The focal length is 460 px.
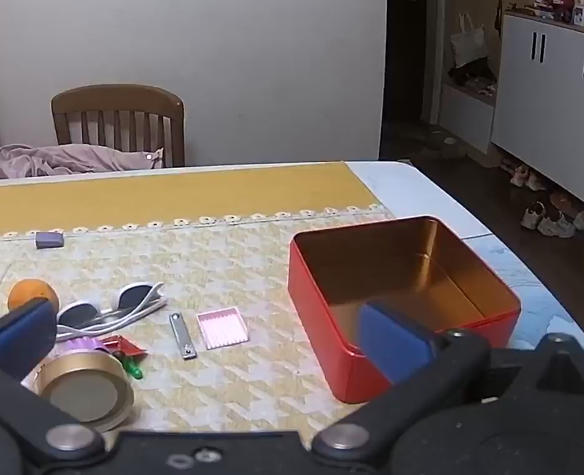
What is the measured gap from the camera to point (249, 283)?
0.52 meters

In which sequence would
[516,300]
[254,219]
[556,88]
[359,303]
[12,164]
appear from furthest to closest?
[556,88], [12,164], [254,219], [359,303], [516,300]

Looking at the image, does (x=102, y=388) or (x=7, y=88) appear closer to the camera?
(x=102, y=388)

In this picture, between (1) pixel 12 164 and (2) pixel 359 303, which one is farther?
(1) pixel 12 164

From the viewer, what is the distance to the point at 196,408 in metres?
0.37

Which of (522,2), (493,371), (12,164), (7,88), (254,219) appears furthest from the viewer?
(522,2)

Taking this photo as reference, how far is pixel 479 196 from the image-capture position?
246.5cm

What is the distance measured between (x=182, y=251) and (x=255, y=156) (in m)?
1.00

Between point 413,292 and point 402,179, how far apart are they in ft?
1.01

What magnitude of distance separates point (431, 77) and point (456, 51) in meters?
0.28

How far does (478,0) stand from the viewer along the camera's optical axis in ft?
9.23

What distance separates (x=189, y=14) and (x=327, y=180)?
822 mm

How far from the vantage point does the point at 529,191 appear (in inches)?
98.77

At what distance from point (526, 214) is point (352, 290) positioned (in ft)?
6.60

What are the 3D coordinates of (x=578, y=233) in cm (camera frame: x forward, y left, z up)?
(210.2, -150.5, -1.7)

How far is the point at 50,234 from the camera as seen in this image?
0.56m

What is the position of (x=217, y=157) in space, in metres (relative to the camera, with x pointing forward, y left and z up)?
(1.496, 0.242, 0.261)

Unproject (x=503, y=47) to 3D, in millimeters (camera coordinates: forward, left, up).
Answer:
(2394, -1297, 1065)

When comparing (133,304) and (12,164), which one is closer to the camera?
(133,304)

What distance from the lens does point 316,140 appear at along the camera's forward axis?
1.56 m

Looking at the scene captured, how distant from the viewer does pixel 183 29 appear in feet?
4.15

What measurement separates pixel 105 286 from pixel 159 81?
999 mm

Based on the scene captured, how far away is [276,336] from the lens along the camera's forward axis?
452 millimetres
